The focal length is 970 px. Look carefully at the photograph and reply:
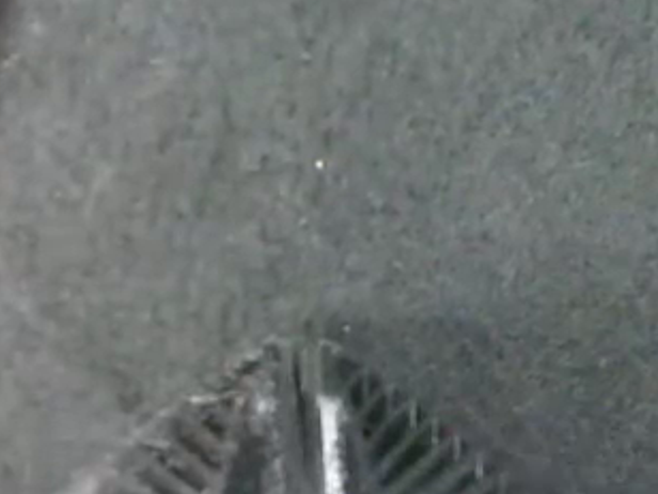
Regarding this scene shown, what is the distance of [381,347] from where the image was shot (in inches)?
4.88

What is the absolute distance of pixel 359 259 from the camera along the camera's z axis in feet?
0.398

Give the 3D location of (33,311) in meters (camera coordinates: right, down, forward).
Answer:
(-0.037, 0.008, 0.123)

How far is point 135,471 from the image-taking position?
101mm

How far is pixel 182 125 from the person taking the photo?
4.64 inches

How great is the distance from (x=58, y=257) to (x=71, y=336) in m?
0.010

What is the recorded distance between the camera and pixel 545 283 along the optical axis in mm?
122

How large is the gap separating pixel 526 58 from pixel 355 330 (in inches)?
1.56

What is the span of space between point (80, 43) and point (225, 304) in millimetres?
36

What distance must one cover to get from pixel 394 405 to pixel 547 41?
47 mm

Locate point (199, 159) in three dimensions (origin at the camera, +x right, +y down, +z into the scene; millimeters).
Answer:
(-16, -11, 119)

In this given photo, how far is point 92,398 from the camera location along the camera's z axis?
0.126m

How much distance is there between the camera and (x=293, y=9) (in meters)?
0.114

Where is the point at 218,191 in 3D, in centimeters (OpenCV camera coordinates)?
(-1.3, -0.7, 11.9)

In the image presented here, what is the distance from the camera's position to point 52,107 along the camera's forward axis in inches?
4.63

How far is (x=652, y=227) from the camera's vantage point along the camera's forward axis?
120mm

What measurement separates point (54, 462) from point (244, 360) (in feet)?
0.095

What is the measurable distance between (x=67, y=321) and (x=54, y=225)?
1.2cm
